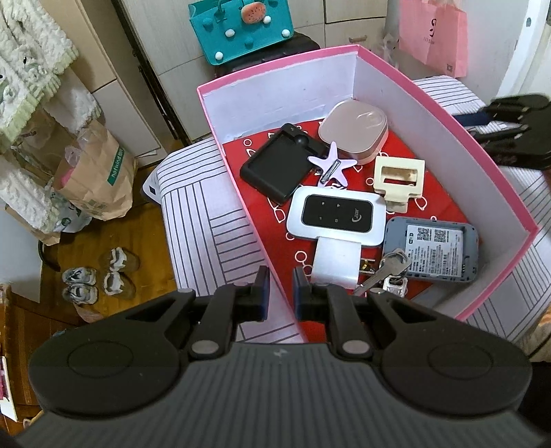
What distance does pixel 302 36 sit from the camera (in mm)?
751

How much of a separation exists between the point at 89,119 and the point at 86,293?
759mm

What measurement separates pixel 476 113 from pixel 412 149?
9.7 centimetres

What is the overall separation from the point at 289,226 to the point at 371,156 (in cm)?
12.1

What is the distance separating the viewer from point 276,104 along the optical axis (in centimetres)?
29.4

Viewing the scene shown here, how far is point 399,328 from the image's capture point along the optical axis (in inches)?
2.47

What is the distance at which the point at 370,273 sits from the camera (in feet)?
0.713

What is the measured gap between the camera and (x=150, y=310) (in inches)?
2.88

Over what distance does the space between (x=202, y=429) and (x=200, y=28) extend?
79.8cm

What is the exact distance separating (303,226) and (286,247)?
0.027m

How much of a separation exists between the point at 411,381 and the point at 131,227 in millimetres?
1298

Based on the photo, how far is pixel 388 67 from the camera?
0.772ft

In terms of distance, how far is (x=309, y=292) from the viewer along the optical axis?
0.107 m

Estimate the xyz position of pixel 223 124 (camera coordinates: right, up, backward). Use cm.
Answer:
(-6.5, 10.6, -29.1)

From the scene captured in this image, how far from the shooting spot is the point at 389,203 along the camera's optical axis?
0.795ft

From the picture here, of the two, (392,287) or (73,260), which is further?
(73,260)

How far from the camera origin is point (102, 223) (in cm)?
114.0

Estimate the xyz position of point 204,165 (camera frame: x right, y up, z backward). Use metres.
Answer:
(-0.097, 0.063, -0.326)

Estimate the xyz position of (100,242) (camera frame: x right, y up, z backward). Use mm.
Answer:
(-907, -149, -1085)

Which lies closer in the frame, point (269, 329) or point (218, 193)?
point (269, 329)

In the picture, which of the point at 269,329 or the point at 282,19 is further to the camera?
the point at 282,19

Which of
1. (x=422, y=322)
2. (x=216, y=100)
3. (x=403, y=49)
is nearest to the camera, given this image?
(x=422, y=322)

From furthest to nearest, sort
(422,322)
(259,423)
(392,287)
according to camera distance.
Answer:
(392,287), (422,322), (259,423)
